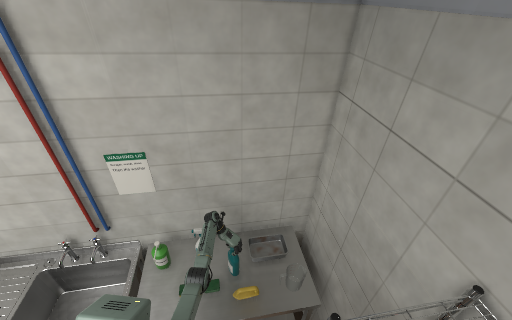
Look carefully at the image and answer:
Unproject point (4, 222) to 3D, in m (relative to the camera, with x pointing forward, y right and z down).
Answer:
(1.390, -1.491, 0.371)

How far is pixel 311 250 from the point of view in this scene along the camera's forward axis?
6.120 feet

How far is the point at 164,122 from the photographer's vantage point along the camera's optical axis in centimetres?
120.8

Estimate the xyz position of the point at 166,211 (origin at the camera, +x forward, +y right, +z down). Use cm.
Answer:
(157.1, -60.0, 34.5)

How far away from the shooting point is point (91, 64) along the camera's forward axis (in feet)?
3.282

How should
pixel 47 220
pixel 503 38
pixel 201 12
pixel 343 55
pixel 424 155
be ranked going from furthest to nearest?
1. pixel 47 220
2. pixel 343 55
3. pixel 201 12
4. pixel 424 155
5. pixel 503 38

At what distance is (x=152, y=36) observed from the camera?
981 millimetres

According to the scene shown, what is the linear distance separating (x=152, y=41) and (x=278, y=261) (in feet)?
4.919

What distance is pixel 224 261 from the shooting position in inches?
64.09

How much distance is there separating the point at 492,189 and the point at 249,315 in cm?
129.6

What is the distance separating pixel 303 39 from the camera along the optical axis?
3.590 feet

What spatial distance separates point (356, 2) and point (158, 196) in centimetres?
148.4

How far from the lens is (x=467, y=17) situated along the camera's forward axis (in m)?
0.626

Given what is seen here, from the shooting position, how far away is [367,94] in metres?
1.052

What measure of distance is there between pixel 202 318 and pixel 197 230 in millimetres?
488

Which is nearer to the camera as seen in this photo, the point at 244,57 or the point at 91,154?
the point at 244,57

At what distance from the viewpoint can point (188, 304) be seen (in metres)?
0.889

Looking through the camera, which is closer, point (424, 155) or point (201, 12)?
point (424, 155)

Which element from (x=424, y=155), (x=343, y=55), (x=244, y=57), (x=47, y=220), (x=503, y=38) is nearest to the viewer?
(x=503, y=38)

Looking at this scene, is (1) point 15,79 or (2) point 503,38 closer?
(2) point 503,38

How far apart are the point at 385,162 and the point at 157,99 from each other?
1.070m

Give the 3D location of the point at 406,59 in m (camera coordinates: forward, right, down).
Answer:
(0.830, 0.533, -0.356)

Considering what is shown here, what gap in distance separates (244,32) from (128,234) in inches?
58.78
